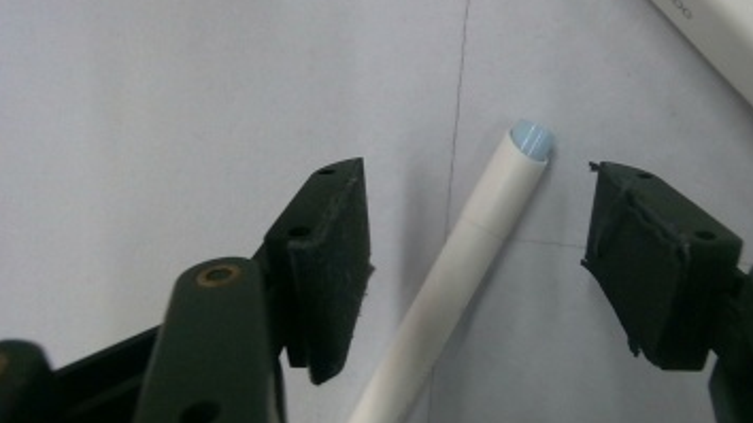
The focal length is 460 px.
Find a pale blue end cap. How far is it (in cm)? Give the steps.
Pixel: (532, 139)
Opposite edges: (511, 130), (549, 149)
Span in pixels = √((549 − 511)² + (149 − 130)²) = 42 px
Real span ≈ 1.0 cm
Distance from the camera = focal length × real span ÷ span in pixels = 460 × 1.0 ÷ 42 = 11.0 cm
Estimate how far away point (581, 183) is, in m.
0.120
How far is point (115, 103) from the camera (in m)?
0.136
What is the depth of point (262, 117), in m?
0.130
